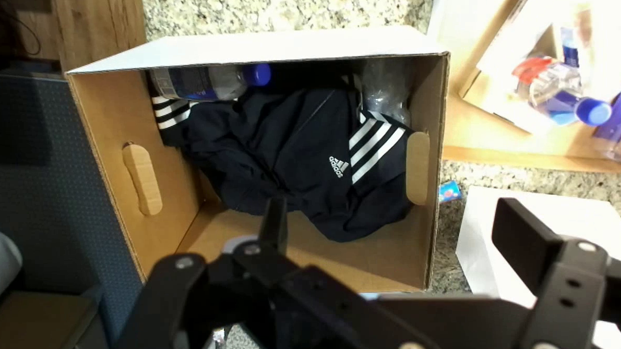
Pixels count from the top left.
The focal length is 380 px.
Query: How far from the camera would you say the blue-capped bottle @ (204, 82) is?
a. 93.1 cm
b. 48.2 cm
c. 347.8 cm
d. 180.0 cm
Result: b. 48.2 cm
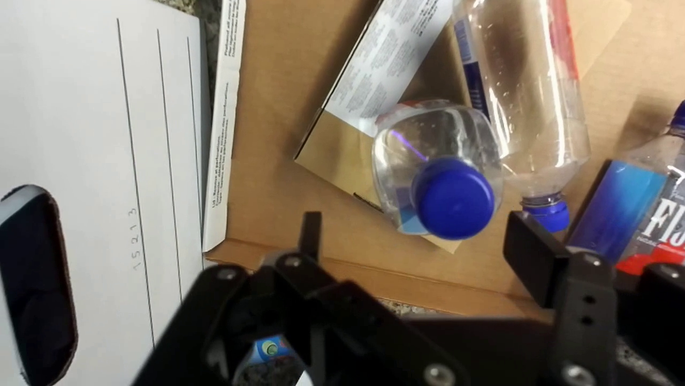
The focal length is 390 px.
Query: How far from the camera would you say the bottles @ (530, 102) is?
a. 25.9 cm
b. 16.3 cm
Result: a. 25.9 cm
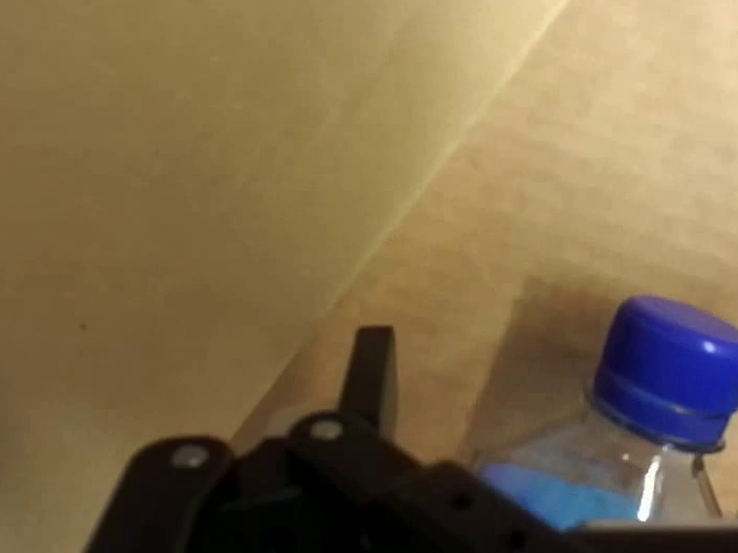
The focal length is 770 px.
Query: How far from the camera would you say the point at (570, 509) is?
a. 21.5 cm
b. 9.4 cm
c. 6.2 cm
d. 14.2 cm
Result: d. 14.2 cm
